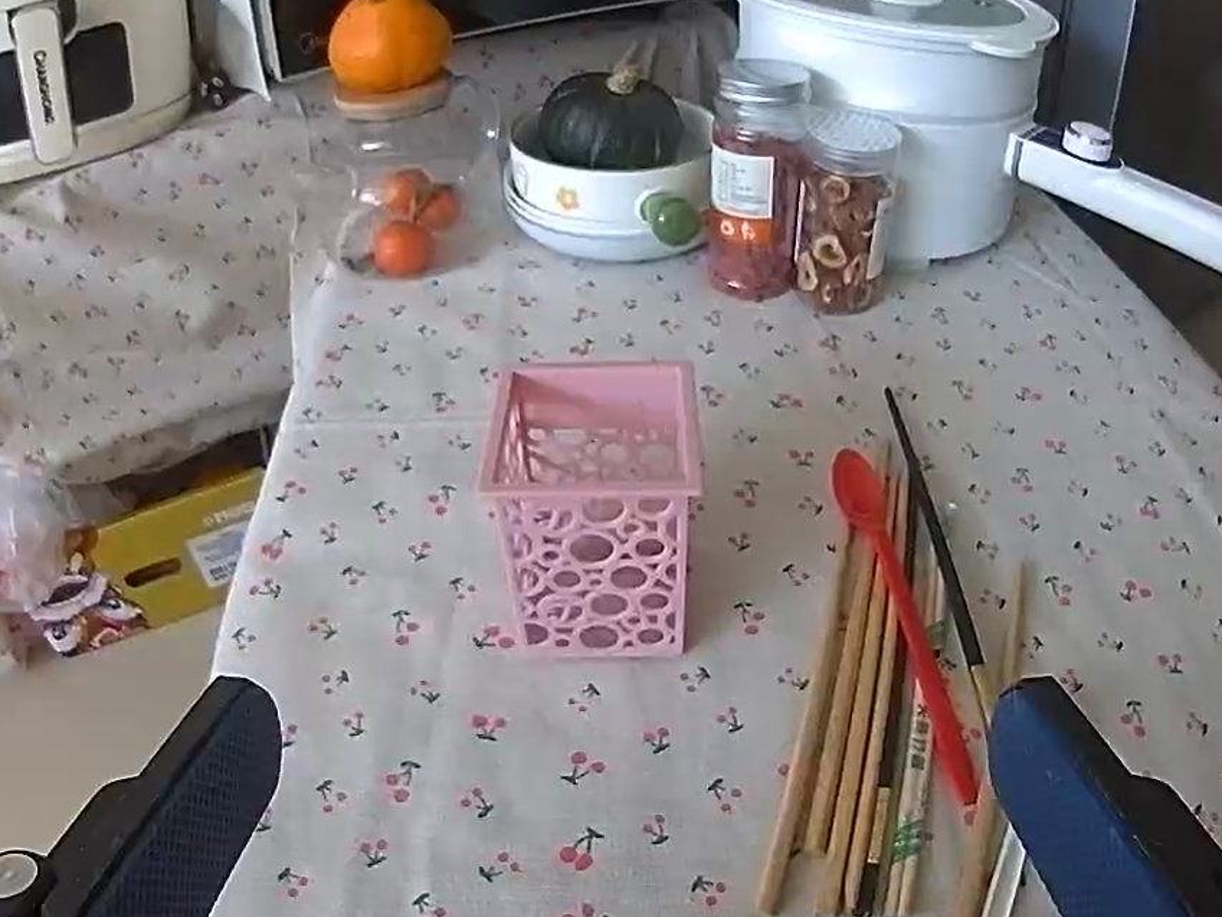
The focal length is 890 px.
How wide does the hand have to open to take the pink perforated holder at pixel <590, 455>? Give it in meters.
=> Around 0.069 meters
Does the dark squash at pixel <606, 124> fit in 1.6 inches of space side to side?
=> No
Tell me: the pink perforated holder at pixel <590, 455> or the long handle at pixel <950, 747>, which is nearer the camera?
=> The long handle
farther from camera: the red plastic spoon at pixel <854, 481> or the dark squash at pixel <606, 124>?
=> The dark squash
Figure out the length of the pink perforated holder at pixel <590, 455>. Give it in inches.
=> Around 4.7 inches
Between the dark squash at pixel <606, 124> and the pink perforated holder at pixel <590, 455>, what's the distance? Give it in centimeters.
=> Around 29.1 centimeters
